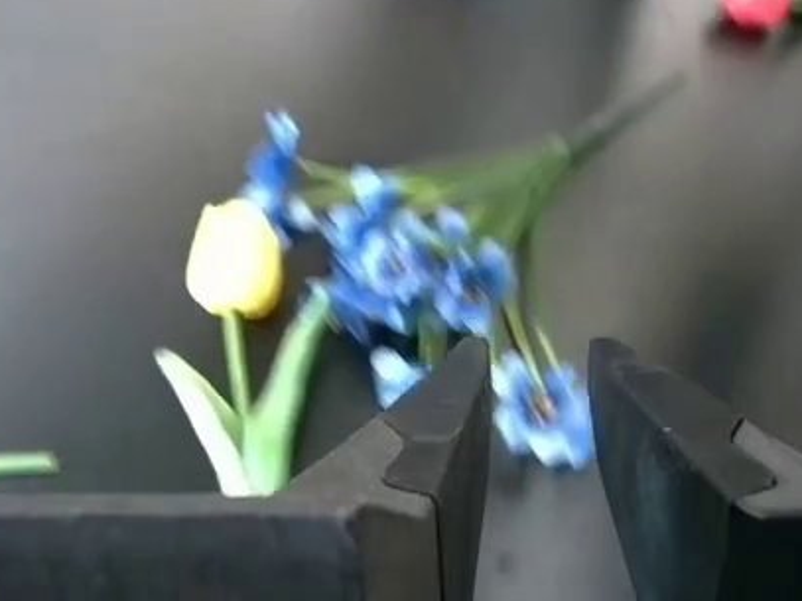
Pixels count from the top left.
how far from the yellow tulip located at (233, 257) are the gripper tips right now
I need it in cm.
approximately 19.9 cm

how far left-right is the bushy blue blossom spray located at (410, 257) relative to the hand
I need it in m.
left 0.040 m

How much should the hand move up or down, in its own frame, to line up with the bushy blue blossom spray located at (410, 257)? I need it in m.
down 0.034 m

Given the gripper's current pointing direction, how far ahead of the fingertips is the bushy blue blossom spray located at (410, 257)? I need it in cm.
approximately 14.4 cm

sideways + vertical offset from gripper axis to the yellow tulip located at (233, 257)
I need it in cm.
left 11.7 cm, then down 3.8 cm

